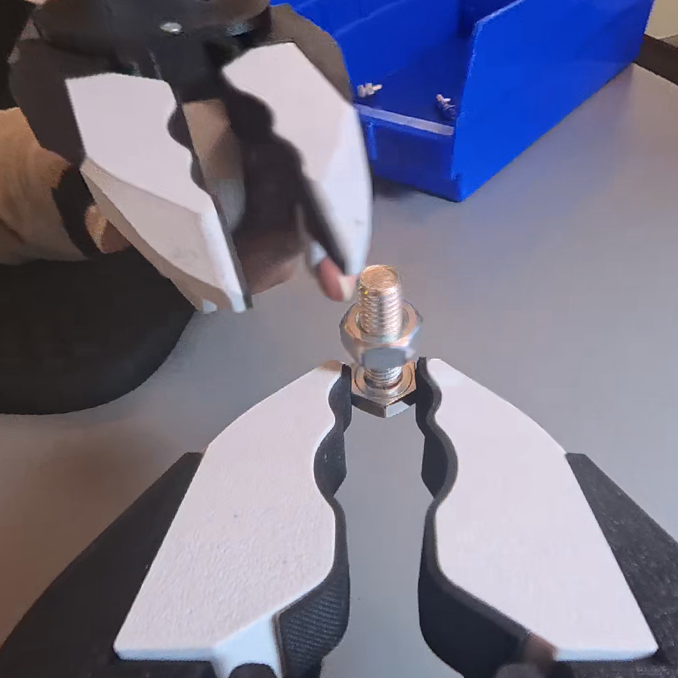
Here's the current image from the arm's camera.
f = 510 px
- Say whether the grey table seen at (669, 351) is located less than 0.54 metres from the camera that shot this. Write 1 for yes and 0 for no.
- 1
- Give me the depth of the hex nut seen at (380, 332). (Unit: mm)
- In camera coordinates, the hex nut seen at (380, 332) has a depth of 110 millimetres.
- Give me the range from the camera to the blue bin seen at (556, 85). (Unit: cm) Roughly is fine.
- The camera sees the blue bin seen at (556, 85) at a depth of 36 centimetres.
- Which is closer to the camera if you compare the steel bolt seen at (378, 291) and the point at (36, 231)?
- In the depth comparison of the steel bolt seen at (378, 291) and the point at (36, 231), the closer one is the steel bolt seen at (378, 291).
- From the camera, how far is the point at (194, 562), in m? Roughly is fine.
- The point at (194, 562) sits 0.07 metres from the camera.
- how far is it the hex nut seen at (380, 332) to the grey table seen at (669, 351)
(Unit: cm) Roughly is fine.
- The hex nut seen at (380, 332) and the grey table seen at (669, 351) sit about 19 centimetres from each other.
